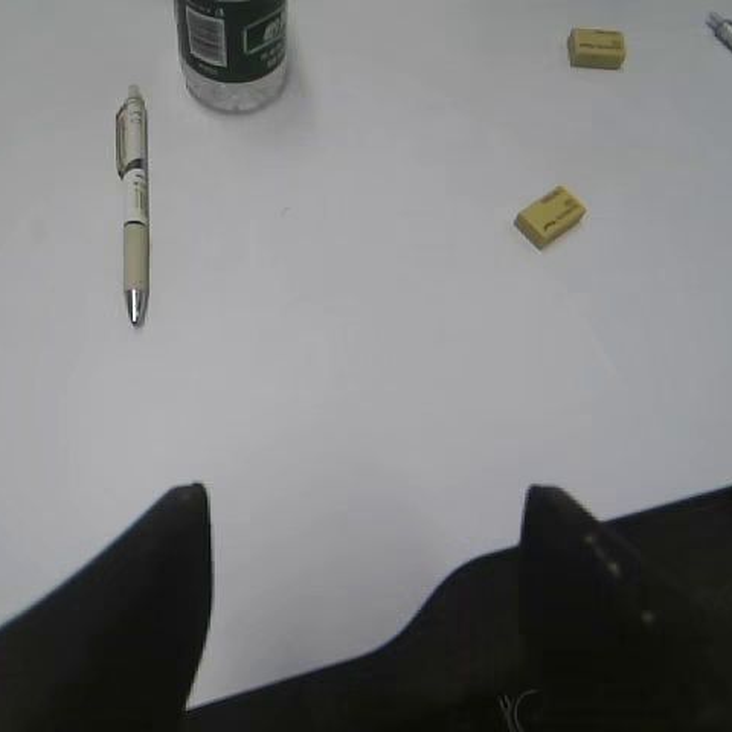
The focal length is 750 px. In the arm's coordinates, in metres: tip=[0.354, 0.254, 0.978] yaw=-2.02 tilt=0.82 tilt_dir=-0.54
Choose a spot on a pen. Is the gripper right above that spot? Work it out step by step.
Pen: pixel (131, 118)
Going straight down, the gripper lands at: (301, 647)
Gap right in the image ~ -0.103 m
Gap up in the image ~ 0.264 m
Image right, in the arm's axes = (cos(yaw), sin(yaw)) = (cos(-2.02), sin(-2.02)) = (-0.434, -0.901)
Image up, in the arm's axes = (-sin(yaw), cos(yaw)) = (0.901, -0.434)
Move = gap right * image right + gap up * image up = -0.103 * (-0.434, -0.901) + 0.264 * (0.901, -0.434) = (0.283, -0.022) m
Target = tip + move = (0.354, 0.254) + (0.283, -0.022) = (0.637, 0.232) m
Length of the move = sqrt(0.283**2 + (-0.022)**2) = 0.284 m
Lined up (within 0.02 m)? 0.284 >= 0.02, so no
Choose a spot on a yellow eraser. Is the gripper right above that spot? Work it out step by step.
Yellow eraser: pixel (549, 217)
Going straight down, the gripper lands at: (301, 647)
Gap right in the image ~ 0.124 m
Gap up in the image ~ 0.215 m
Image right, in the arm's axes = (cos(yaw), sin(yaw)) = (cos(-2.02), sin(-2.02)) = (-0.434, -0.901)
Image up, in the arm's axes = (-sin(yaw), cos(yaw)) = (0.901, -0.434)
Move = gap right * image right + gap up * image up = 0.124 * (-0.434, -0.901) + 0.215 * (0.901, -0.434) = (0.140, -0.205) m
Target = tip + move = (0.354, 0.254) + (0.140, -0.205) = (0.494, 0.049) m
Length of the move = sqrt(0.140**2 + (-0.205)**2) = 0.248 m
Lined up (within 0.02 m)? 0.248 >= 0.02, so no
